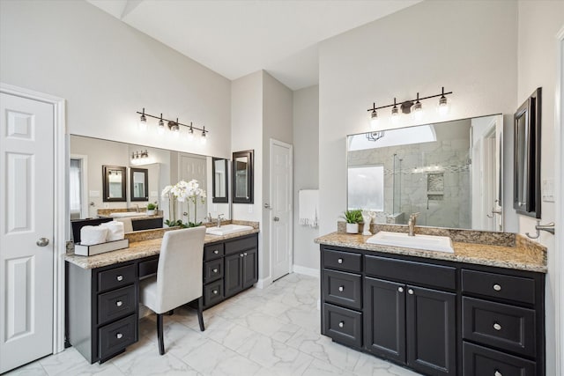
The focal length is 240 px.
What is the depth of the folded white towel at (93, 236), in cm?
200.0
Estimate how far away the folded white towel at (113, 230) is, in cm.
219.7
